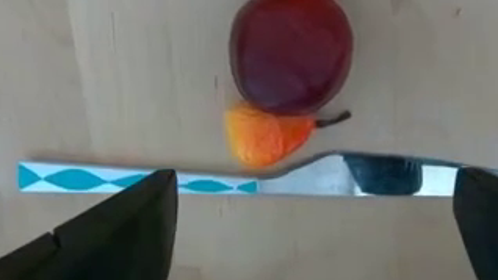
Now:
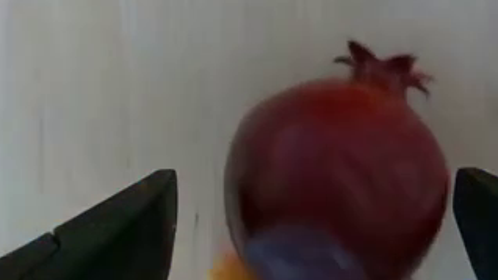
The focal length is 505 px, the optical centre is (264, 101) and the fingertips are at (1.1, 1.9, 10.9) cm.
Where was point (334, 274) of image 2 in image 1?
[288, 89]
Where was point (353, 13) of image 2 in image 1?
out of view
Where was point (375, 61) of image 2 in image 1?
out of view
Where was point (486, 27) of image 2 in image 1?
out of view
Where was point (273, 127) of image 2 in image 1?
[251, 11]
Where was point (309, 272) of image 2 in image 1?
[276, 92]
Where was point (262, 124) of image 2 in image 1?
[250, 10]
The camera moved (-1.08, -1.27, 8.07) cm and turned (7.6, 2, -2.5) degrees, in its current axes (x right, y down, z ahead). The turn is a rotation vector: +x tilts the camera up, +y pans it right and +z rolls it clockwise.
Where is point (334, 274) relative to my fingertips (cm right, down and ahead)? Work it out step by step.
In image 1: (288, 89)
Lens distortion: small
With the camera's turn undone = (288, 89) rotated by (-7.6, -2, 2.5) degrees = (269, 157)
Shift in y = 157 - 274 = -117 px
Pixels from centre = 157 - 101 = 56 px
Depth = (focal length × move down - pixels from centre × move ahead) / shift = (505 × (-1.27) - 56 × 8.07) / (-117) = (-641.35 - 451.92) / (-117) = -1093.27 / (-117) = 9.3 cm
Right of the camera = (x - centre x) × depth / focal length = (334 - 264) × 9.3 / 505 = 1.3 cm
Down from the camera = (y - centre y) × depth / focal length = (274 - 101) × 9.3 / 505 = 3.2 cm
Offset = (right, down, depth) - fingertips = (1.3, 3.2, 9.3) - (1.1, 1.9, 10.9) = (0.2, 1.3, -1.6) cm
Between the fingers? yes
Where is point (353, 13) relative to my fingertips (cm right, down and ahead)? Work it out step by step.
In image 1: out of view, so can't triangulate
Estimated depth ≈ 12.1 cm
Right of the camera = (x - centre x) × depth / focal length = (353 - 264) × 12.1 / 505 = 2.1 cm
Down from the camera = (y - centre y) × depth / focal length = (13 - 101) × 12.1 / 505 = -2.1 cm
Offset = (right, down, depth) - fingertips = (2.1, -2.1, 12.1) - (1.1, 1.9, 10.9) = (1.0, -4.0, 1.2) cm
Between the fingers? no
